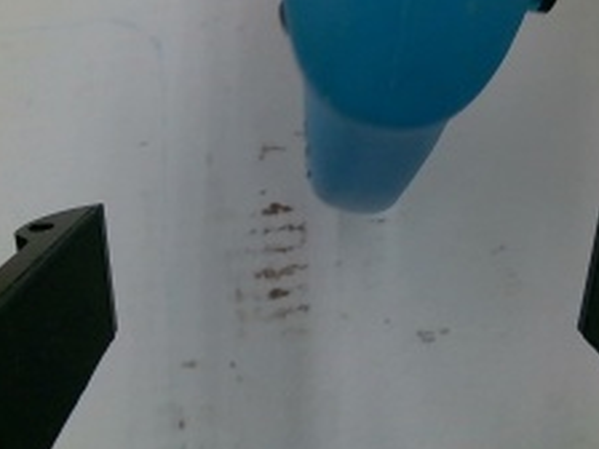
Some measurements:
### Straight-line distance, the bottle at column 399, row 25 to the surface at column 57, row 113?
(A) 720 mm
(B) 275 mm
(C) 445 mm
B

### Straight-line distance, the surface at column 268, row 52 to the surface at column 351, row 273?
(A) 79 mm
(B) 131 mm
B

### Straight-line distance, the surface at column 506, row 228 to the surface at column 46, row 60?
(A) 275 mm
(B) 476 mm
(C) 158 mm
A

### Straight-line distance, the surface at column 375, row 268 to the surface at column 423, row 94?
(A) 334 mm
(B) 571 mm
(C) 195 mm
C

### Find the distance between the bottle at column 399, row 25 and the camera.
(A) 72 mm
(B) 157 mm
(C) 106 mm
C

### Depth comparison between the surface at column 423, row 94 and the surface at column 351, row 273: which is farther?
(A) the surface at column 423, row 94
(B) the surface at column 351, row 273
B

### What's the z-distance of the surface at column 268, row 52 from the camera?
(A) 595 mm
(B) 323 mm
B

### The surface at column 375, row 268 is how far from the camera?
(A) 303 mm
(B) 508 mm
A

